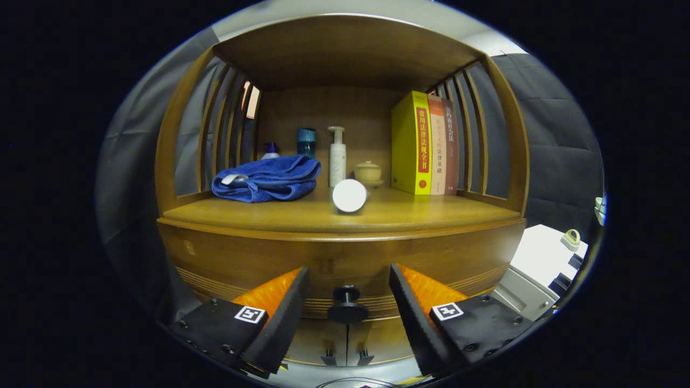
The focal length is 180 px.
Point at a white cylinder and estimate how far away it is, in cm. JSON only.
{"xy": [349, 195], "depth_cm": 20.1}
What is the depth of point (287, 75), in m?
0.357
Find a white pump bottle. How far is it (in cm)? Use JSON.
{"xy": [337, 156], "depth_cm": 46.5}
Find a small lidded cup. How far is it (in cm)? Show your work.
Position in the image: (368, 171)
Endpoints: (355, 177), (382, 172)
Span in pixels = sqrt((382 - 355)^2 + (177 - 172)^2) = 27 px
Real span ≈ 7.2 cm
Distance from the camera = focal length * real span / span in pixels = 180 * 7.2 / 27 = 48.0 cm
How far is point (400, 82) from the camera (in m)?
0.407
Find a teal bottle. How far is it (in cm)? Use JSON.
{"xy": [306, 141], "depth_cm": 43.8}
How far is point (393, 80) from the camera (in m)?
0.400
